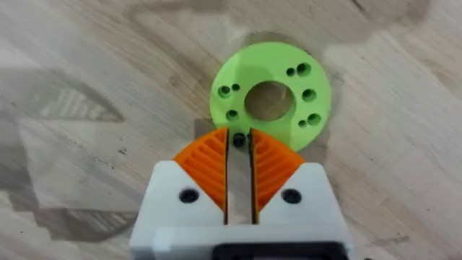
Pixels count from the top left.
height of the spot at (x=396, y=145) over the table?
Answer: Its height is 0 mm.
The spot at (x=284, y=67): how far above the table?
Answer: It's 19 mm up.
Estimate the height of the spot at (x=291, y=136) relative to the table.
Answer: Its height is 29 mm.
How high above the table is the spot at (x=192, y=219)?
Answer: Its height is 126 mm.
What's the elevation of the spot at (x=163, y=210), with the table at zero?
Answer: It's 122 mm up.
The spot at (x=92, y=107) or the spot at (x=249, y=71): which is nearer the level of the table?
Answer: The spot at (x=92, y=107) is lower.
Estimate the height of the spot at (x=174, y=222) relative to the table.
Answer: Its height is 128 mm.
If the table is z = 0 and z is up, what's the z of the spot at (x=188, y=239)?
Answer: It's 137 mm up.
